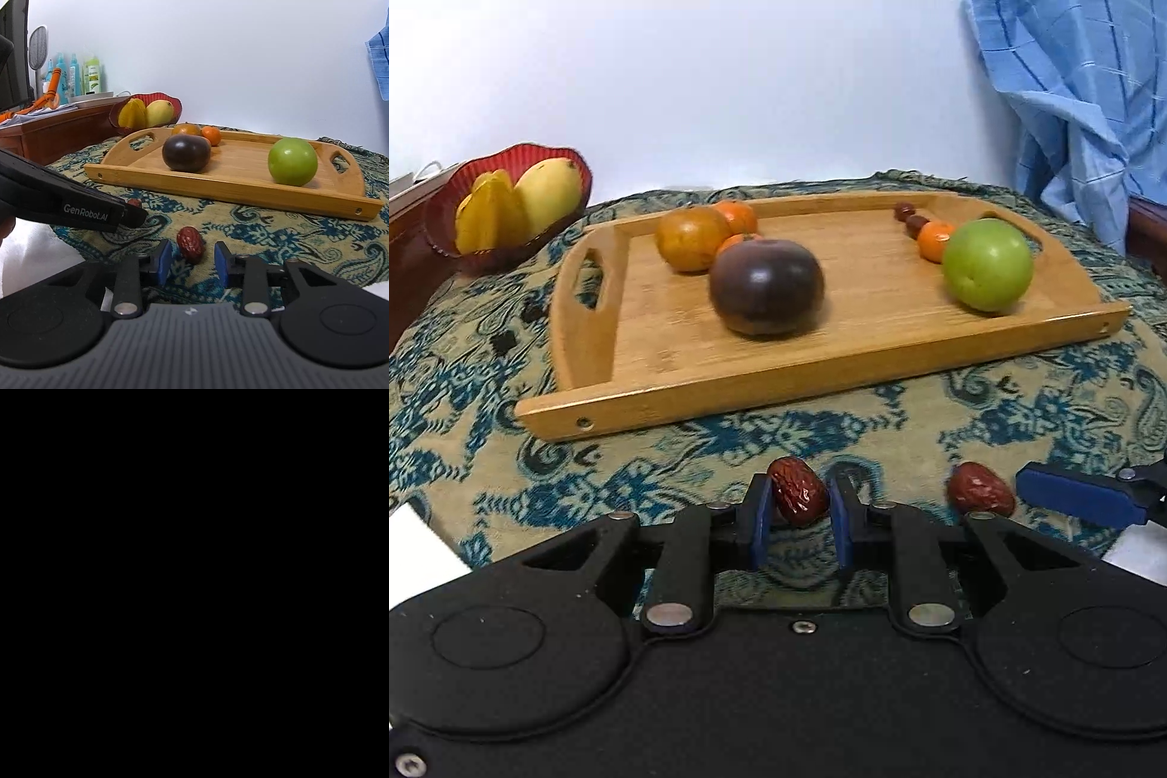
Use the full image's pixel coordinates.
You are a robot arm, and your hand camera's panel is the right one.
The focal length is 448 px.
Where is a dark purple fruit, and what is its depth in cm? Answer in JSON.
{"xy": [767, 287], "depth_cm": 22.2}
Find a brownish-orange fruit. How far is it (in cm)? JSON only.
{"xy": [693, 238], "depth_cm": 28.8}
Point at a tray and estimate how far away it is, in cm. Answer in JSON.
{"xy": [662, 395], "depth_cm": 19.1}
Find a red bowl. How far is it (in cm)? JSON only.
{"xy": [447, 204], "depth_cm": 38.6}
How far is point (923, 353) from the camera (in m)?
0.222
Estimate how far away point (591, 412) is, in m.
0.185
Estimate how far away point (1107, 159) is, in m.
0.506
